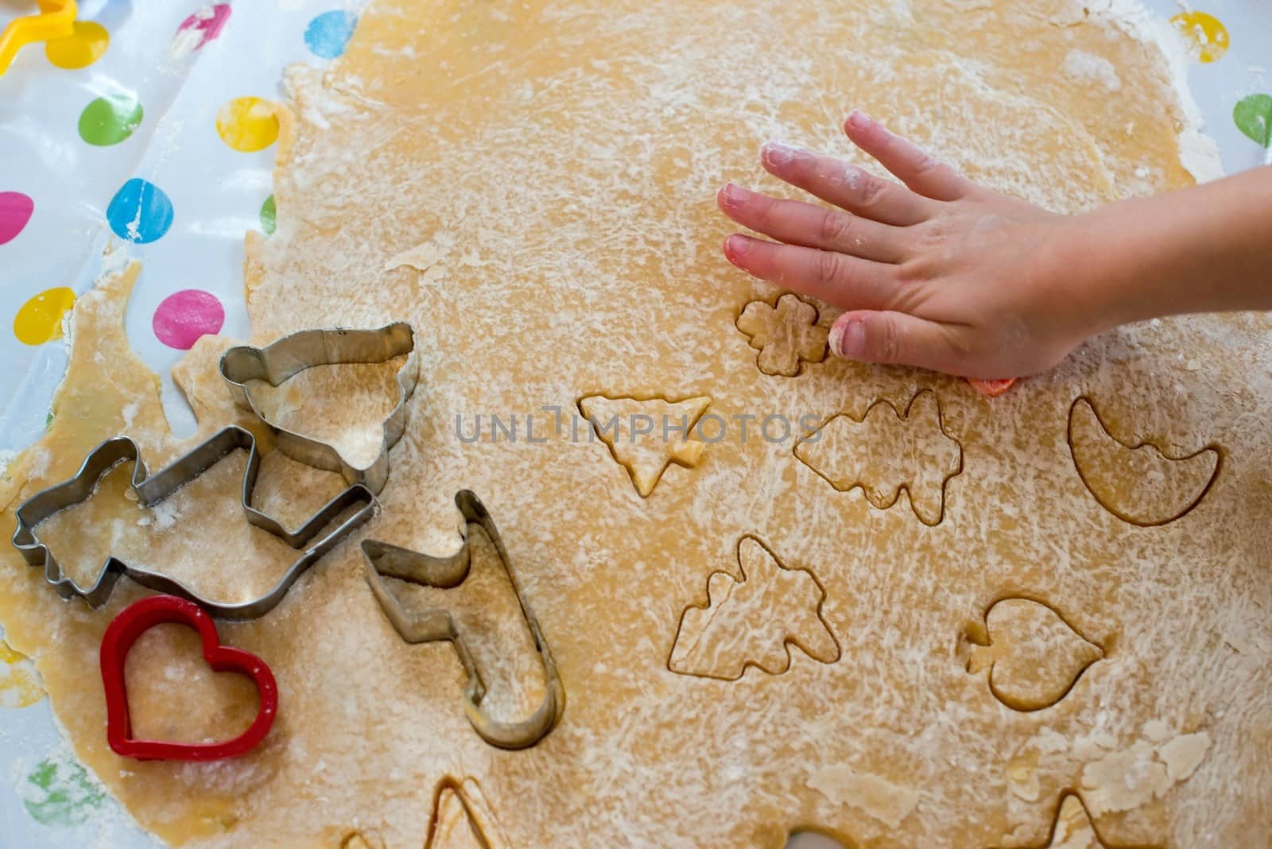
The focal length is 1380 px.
Edge to edge, the cut-out tree shape in dough near column 754, row 619 spans 4 cm.
To fit around the red heart cookie cutter near column 214, row 658, the fingers should spread 5 cm.
As the crow flies, the cut-out flower shape in dough near column 784, row 335 to the cut-out moon shape in dough near column 1138, row 471 is 12 cm.
